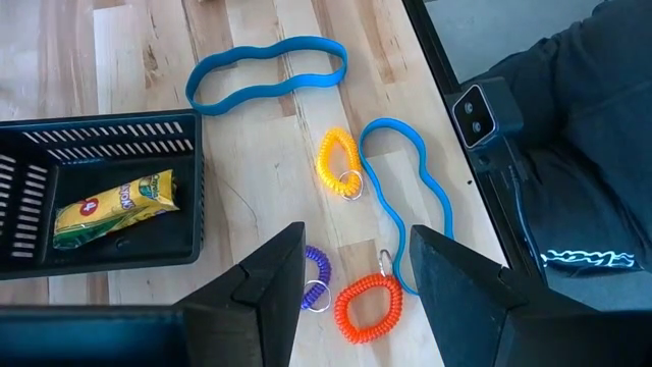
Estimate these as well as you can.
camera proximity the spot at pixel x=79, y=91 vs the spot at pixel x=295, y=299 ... The spot at pixel x=295, y=299.
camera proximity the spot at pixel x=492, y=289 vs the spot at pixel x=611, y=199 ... The spot at pixel x=492, y=289.
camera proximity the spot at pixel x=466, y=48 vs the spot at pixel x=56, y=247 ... The spot at pixel x=56, y=247.
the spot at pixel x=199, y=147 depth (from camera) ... 23.5 centimetres.
